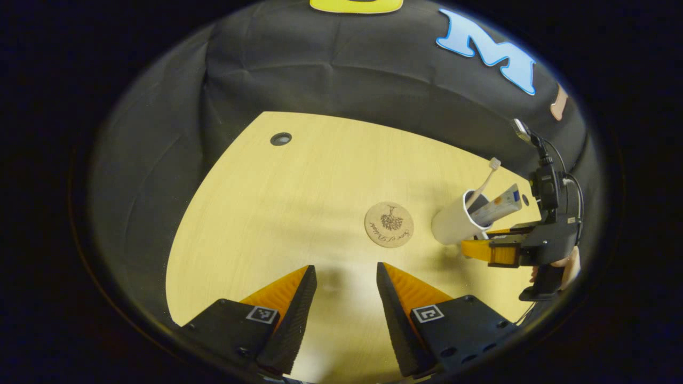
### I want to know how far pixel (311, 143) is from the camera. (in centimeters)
39.1 cm.

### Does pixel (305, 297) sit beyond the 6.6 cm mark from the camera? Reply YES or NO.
YES.

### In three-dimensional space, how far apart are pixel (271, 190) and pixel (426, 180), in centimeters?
32.6 cm.

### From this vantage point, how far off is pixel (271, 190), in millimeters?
314 mm.

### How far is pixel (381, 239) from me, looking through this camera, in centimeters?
27.8 cm.

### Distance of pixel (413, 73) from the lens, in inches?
12.0 in.

